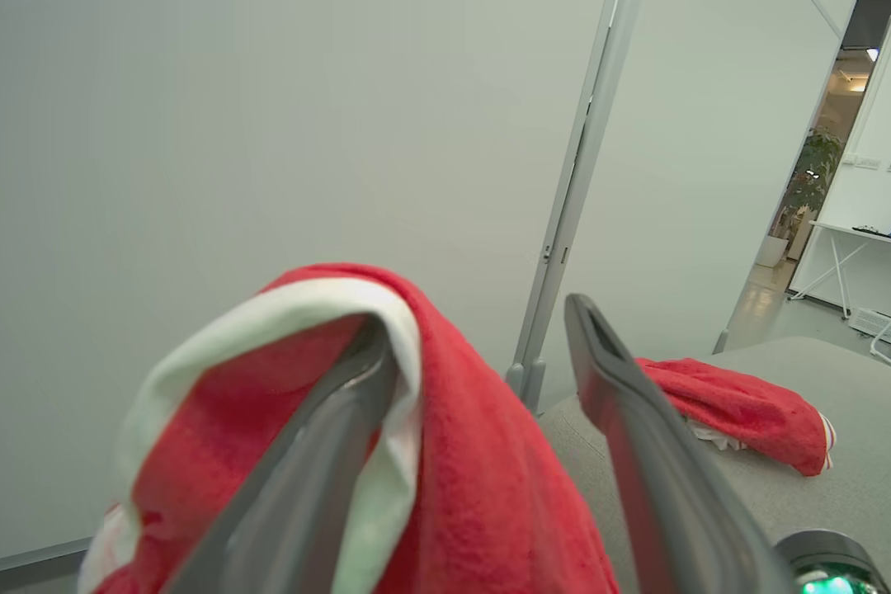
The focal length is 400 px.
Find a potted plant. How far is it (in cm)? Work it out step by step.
Location: (808, 186)
Edge pixels: (775, 265), (829, 134)
Size in pixels = √((829 - 775)² + (265 - 134)²) = 142 px
Real size ≈ 128.7 cm
Depth = focal length · real size / size in pixels = 400 · 128.7 / 142 = 362.5 cm
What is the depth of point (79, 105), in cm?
34.9
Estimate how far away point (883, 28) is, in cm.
301.6
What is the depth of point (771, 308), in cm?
328.3
